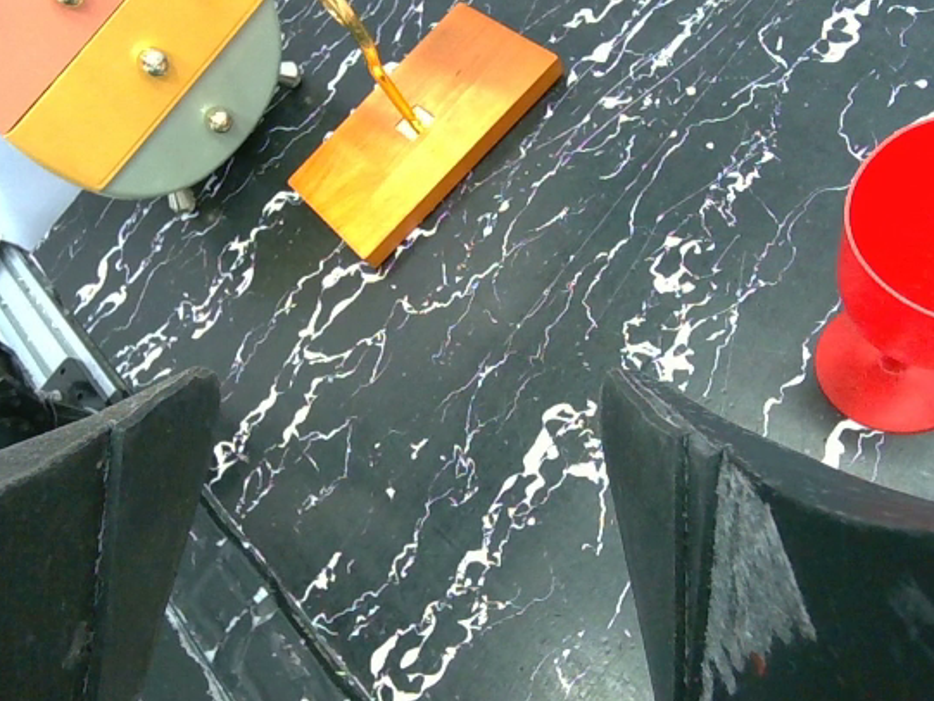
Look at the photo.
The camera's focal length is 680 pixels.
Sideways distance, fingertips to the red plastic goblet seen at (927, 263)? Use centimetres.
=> 22.2 right
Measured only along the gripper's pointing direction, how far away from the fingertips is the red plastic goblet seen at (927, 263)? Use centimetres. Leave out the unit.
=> 11.6
